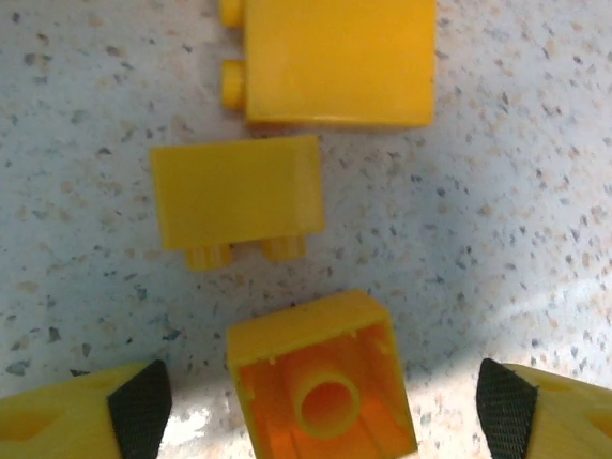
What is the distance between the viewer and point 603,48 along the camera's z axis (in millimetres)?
109

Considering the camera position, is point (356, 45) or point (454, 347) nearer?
point (356, 45)

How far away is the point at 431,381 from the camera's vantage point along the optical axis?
0.110m

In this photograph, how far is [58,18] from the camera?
8.3 cm

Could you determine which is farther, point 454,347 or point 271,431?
point 454,347

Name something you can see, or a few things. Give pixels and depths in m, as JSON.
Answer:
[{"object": "counter", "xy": [542, 189], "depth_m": 0.110}]

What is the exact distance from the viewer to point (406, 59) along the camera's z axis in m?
0.083

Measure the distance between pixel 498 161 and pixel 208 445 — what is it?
101 millimetres

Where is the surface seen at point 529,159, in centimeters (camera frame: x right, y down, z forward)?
(5.9, -1.9, 10.9)

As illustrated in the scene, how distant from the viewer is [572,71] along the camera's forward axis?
10.8cm

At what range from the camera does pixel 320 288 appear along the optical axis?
101 millimetres

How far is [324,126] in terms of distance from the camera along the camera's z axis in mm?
94

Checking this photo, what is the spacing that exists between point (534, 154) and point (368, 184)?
0.156ft

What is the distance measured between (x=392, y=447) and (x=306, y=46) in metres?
0.081

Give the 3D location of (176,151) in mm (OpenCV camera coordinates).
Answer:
(-24, -14, 76)

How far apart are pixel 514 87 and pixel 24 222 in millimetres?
118

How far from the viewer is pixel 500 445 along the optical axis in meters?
0.080
